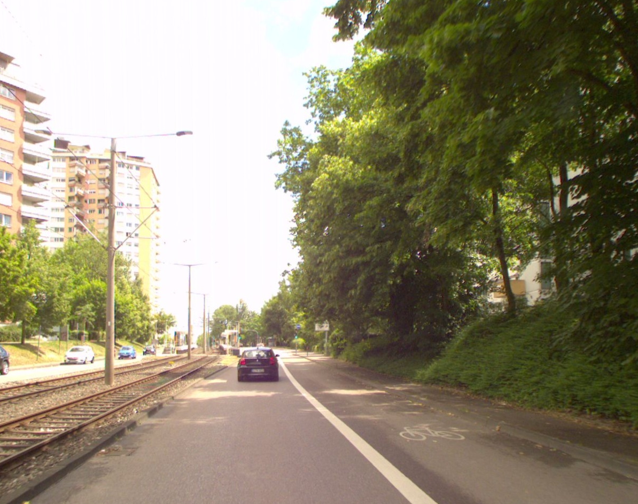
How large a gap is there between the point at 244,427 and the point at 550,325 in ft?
27.2

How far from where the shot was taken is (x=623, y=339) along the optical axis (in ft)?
30.5

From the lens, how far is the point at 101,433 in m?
7.94

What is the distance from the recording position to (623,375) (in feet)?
30.6

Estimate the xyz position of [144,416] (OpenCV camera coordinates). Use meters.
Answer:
(-3.60, 3.30, 9.91)

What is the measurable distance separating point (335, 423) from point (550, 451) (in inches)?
146

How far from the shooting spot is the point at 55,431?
28.3ft

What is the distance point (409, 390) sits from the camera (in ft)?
50.2

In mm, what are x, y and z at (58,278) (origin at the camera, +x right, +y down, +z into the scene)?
(-22940, 2205, 43050)

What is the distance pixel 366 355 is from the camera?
31665 millimetres

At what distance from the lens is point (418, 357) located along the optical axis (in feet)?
76.5

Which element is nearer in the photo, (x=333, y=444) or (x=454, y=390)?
(x=333, y=444)

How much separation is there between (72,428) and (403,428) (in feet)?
20.5

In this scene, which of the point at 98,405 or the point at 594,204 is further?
the point at 98,405

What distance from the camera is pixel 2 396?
14.5m

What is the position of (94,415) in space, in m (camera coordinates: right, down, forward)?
(-5.33, 3.76, 11.24)

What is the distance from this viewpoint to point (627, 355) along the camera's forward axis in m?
9.55

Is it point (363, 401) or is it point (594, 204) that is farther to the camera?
point (363, 401)

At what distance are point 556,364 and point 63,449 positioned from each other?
10.2 m

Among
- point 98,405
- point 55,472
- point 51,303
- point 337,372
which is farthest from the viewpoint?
point 51,303

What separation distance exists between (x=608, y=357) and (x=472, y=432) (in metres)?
3.02

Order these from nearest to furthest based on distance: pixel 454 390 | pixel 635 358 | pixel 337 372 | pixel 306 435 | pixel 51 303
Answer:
pixel 306 435, pixel 635 358, pixel 454 390, pixel 337 372, pixel 51 303

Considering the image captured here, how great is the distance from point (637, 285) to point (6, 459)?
9.99 metres
